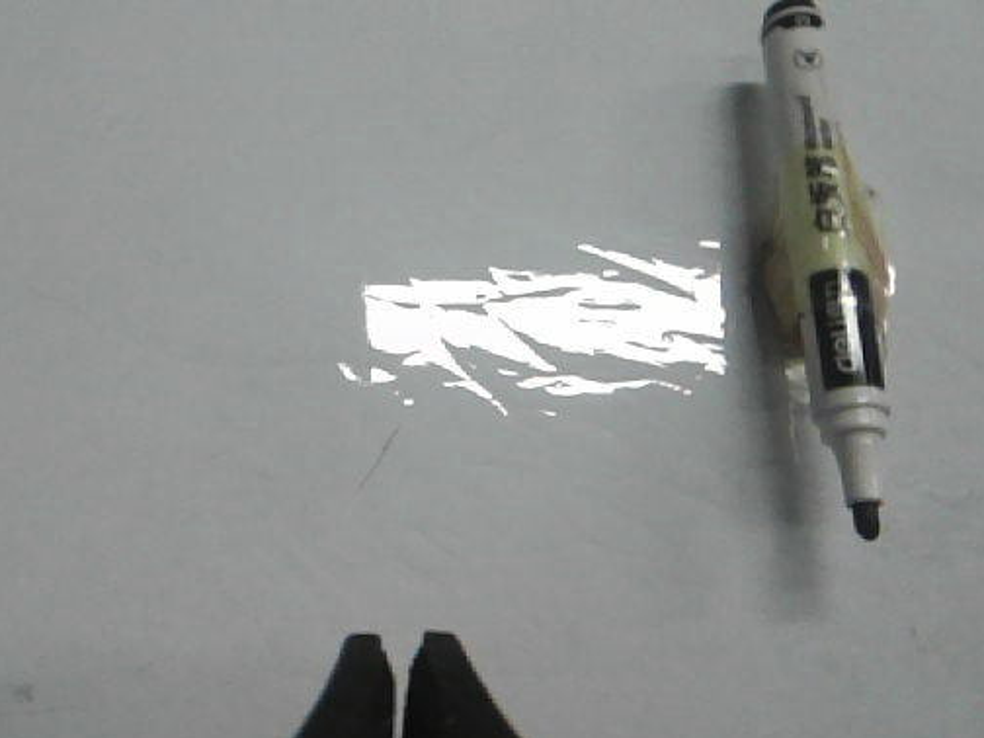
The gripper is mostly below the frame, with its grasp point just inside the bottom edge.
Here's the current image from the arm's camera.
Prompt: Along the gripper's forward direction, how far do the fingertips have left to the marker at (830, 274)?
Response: Around 11.5 centimeters

